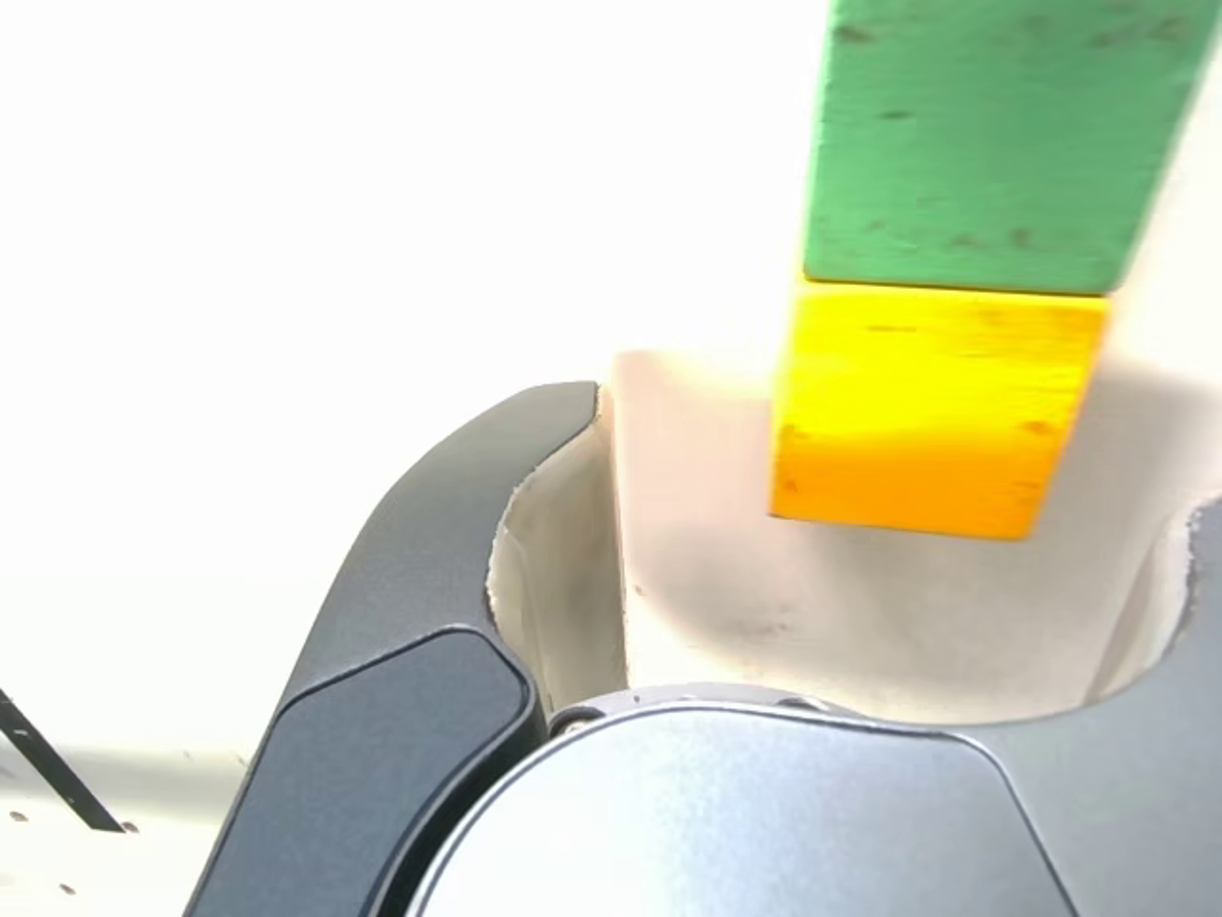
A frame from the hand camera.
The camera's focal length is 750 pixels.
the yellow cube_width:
0.041 meters
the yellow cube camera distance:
0.107 meters
